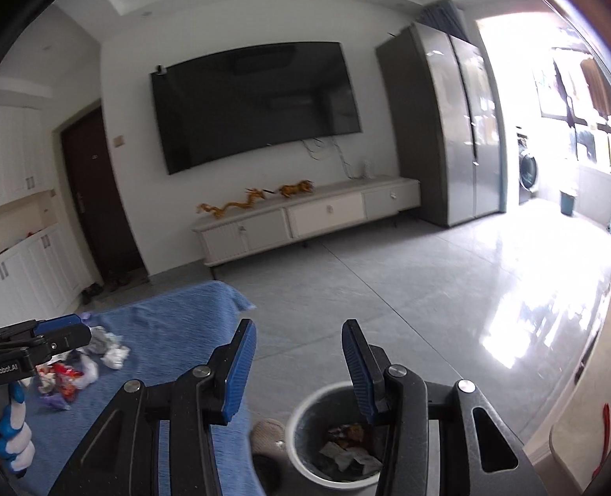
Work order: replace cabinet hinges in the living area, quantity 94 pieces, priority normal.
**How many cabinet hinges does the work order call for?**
The work order calls for 94 pieces.

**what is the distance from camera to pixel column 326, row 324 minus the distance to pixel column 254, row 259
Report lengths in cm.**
-80.2

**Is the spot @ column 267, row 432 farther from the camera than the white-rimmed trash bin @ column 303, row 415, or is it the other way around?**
spot @ column 267, row 432

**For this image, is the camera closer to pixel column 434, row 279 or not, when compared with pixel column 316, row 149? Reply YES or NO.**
YES

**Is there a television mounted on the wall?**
Yes, there is.

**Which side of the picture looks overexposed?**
The right side

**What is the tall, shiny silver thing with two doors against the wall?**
It looks like a large double-door refrigerator.

